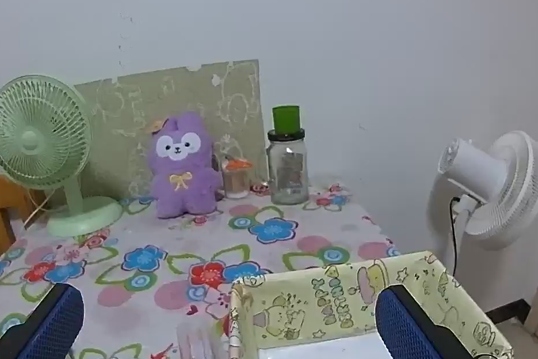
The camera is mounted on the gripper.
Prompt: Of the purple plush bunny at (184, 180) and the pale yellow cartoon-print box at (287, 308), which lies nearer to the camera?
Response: the pale yellow cartoon-print box

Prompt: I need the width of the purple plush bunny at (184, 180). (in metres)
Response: 0.125 m

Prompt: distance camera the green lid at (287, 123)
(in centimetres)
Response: 64.9 cm

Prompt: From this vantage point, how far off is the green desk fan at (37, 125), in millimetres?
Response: 545 mm

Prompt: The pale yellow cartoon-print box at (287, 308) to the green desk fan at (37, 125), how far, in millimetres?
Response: 499 mm

